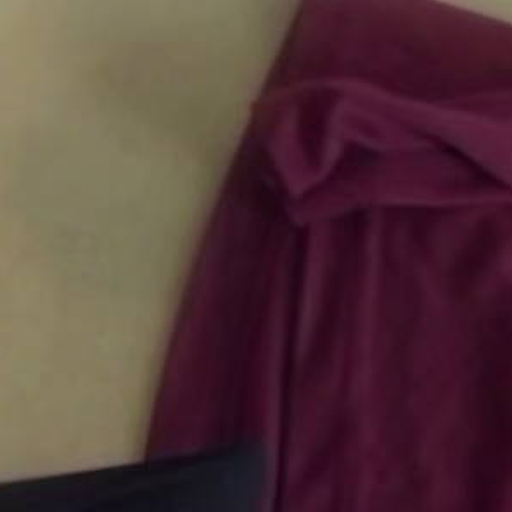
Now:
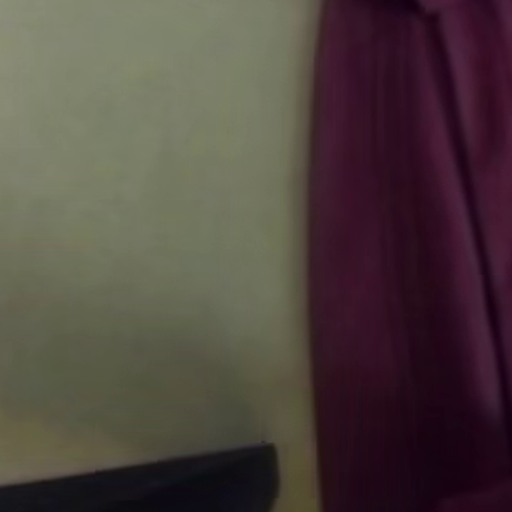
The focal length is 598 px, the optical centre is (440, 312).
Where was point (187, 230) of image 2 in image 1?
[66, 381]
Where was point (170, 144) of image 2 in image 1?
[67, 301]
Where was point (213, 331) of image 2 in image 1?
[70, 468]
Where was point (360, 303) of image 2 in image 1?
hidden
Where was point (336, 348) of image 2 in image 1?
hidden
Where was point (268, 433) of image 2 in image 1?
out of view
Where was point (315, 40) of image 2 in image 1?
[201, 232]
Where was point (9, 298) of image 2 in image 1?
out of view
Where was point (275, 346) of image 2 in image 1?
hidden
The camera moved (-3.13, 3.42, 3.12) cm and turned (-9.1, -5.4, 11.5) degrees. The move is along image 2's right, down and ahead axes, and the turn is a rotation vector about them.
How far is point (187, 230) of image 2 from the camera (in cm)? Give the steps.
Same point in image 1: (66, 381)
Lens distortion: too large to triangulate
Depth ≈ 12.8 cm
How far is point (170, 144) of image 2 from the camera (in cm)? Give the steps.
Same point in image 1: (67, 301)
Lens distortion: too large to triangulate
Depth ≈ 13.3 cm
